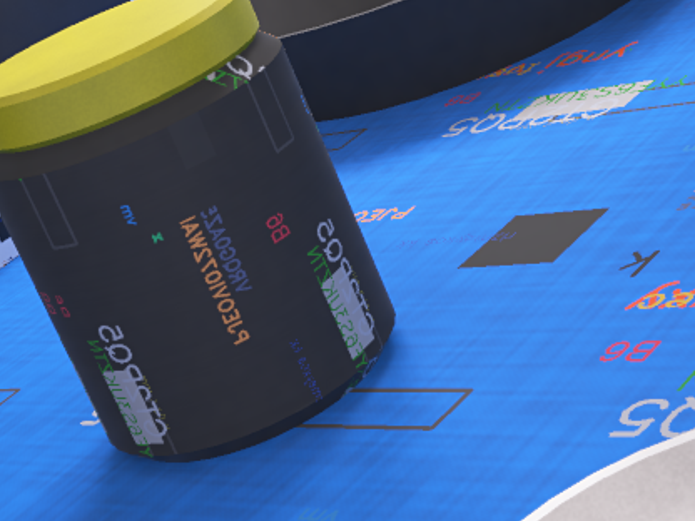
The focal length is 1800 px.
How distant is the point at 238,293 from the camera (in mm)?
449

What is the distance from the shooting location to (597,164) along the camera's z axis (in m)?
0.56

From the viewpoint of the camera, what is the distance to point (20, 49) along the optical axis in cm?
86.7

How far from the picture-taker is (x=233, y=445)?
18.23 inches

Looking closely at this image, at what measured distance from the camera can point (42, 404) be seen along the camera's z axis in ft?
1.83

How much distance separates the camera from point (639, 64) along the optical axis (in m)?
0.64

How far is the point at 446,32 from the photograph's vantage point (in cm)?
68.4

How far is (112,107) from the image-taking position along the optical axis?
434 mm
